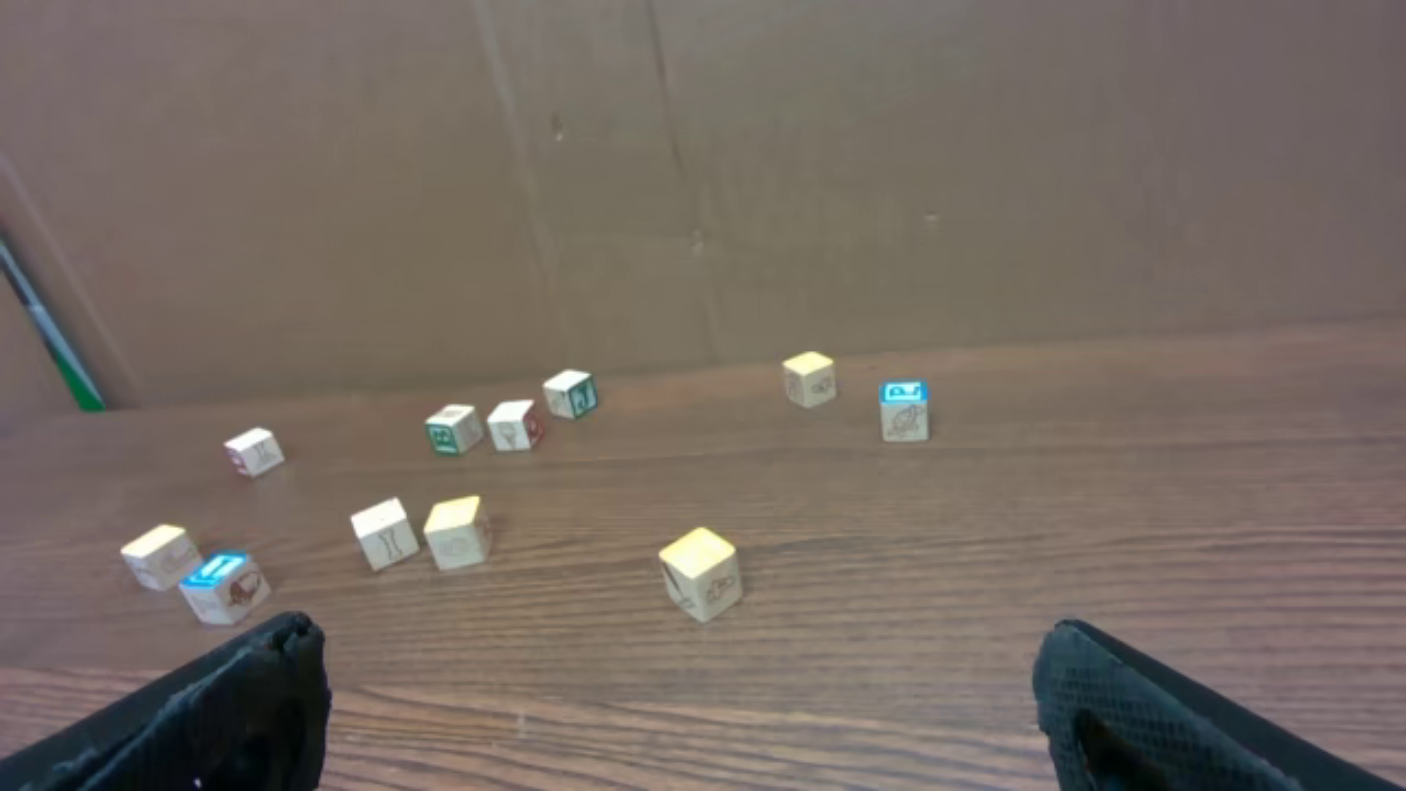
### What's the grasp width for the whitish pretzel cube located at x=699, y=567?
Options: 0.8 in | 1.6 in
1.6 in

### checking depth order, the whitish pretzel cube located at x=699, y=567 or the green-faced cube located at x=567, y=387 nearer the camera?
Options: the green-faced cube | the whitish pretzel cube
the whitish pretzel cube

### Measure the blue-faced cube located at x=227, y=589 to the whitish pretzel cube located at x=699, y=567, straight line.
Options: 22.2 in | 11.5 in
11.5 in

